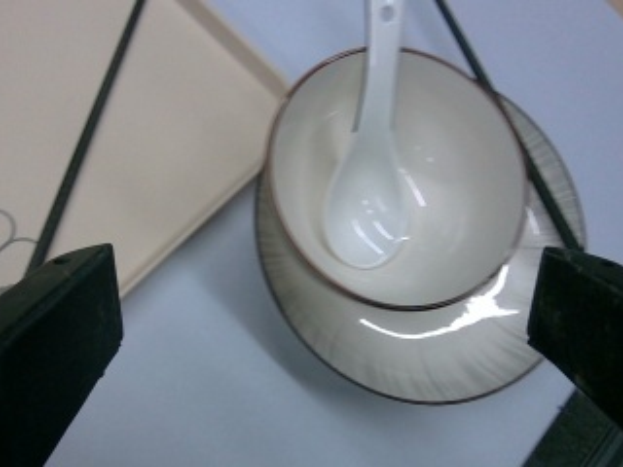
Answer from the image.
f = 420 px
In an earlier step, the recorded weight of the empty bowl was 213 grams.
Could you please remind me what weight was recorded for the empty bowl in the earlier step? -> The recorded weight of the empty bowl was 213 grams.
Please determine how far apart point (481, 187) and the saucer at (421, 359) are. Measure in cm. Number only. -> 9.3
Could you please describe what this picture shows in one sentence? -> A wrist or gripper camera looks down at a white spoon in a cream bowl with a brown rim, which sits on a matching plate beside a beige tray on a pale surface.
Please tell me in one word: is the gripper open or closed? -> Open
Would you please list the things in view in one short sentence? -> I can see a white spoon, a cream bowl, a matching plate, a beige tray, and the dark fingers of a gripper.
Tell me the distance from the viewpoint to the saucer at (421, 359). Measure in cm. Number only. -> 22.6
